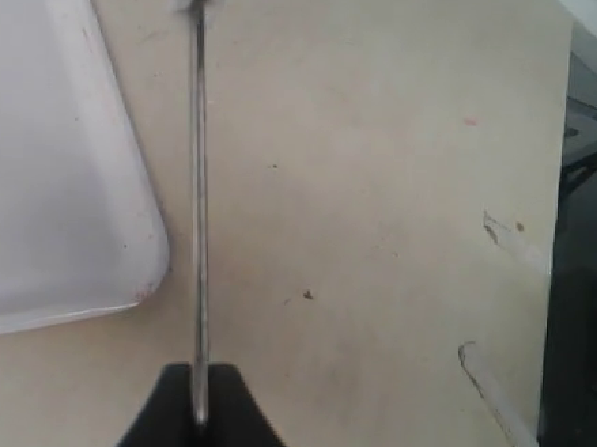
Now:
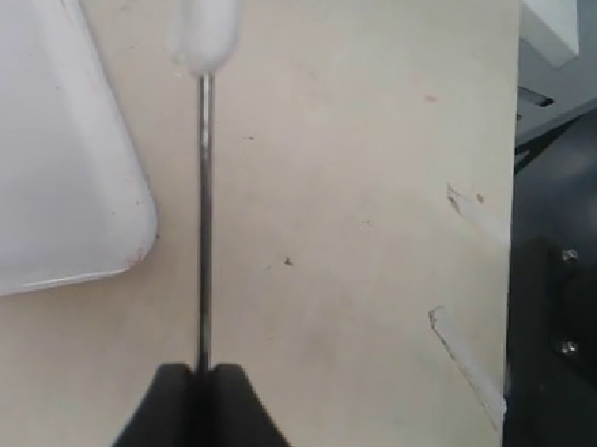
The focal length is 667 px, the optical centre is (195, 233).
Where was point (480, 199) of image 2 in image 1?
[520, 227]
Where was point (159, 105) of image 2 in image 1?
[178, 133]
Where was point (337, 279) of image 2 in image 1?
[360, 313]
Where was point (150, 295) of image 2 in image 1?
[159, 331]
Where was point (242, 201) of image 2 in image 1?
[261, 232]
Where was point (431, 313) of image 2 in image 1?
[461, 349]
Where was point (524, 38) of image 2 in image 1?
[575, 54]
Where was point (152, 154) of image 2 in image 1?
[169, 184]
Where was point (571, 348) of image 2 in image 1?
out of view
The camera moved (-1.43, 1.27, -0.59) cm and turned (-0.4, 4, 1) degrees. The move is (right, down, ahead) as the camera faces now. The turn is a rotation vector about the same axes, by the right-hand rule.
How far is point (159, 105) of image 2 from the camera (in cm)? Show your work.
In image 1: (178, 133)
Lens distortion: small
Without the rotation = (178, 133) rotated by (0.4, -4, -1) degrees = (129, 129)
Parallax in x = 129 - 159 = -30 px
Pixels from centre = 129 - 195 = -66 px
Depth = (focal length * move right - pixels from centre * move ahead) / parallax = (667 * (-1.43) - (-66) * (-0.59)) / (-30) = (-953.81 - 38.94) / (-30) = -992.75 / (-30) = 33.1 cm
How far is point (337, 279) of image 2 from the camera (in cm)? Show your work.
In image 1: (360, 313)
Lens distortion: small
Without the rotation = (360, 313) rotated by (0.4, -4, -1) degrees = (313, 305)
Parallax in y = 305 - 279 = 26 px
Pixels from centre = 305 - 233 = 72 px
Depth = (focal length * move down - pixels from centre * move ahead) / parallax = (667 * 1.27 - 72 * (-0.59)) / 26 = (847.09 - (-42.48)) / 26 = 889.57 / 26 = 34.2 cm
